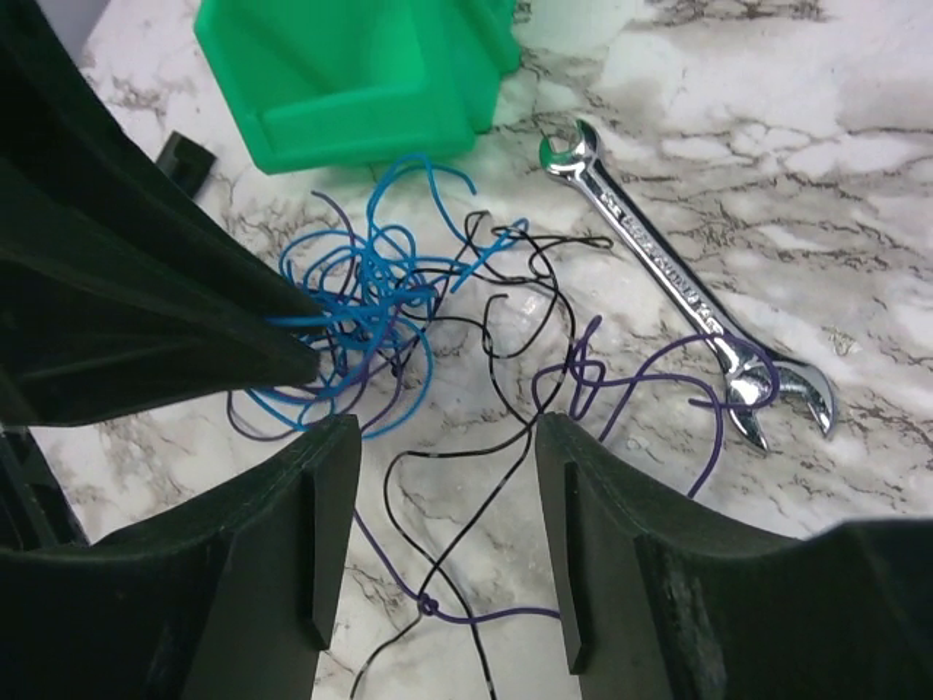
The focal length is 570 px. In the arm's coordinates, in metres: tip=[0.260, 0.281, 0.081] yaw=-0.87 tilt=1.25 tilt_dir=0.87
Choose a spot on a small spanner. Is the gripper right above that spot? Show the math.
Small spanner: pixel (578, 166)
Going straight down, the gripper lands at: (540, 462)
Error right in the image ≈ 0.025 m
Error up in the image ≈ 0.112 m
Image right, in the arm's axes = (cos(yaw), sin(yaw)) = (cos(-0.87), sin(-0.87)) = (0.645, -0.764)
Image up, in the arm's axes = (-sin(yaw), cos(yaw)) = (0.764, 0.645)
Move = error right × image right + error up × image up = 0.025 × (0.645, -0.764) + 0.112 × (0.764, 0.645) = (0.102, 0.053) m
Goal = tip + move = (0.260, 0.281) + (0.102, 0.053) = (0.362, 0.334) m
Distance to move = √(0.102² + 0.053²) = 0.115 m
Lined up (within 0.02 m)? 0.115 ≥ 0.02, so no
